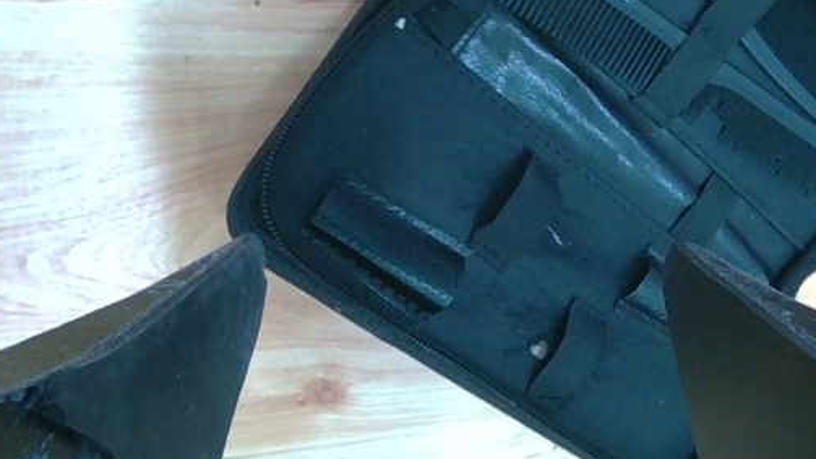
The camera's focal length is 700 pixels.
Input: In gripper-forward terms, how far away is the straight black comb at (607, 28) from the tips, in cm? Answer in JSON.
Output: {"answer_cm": 12.0}
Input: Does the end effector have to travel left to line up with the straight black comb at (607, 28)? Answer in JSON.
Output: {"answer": false}
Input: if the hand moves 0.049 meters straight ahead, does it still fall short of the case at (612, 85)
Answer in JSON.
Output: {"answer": true}
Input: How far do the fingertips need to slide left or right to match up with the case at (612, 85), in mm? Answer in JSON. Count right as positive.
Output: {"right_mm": 54}
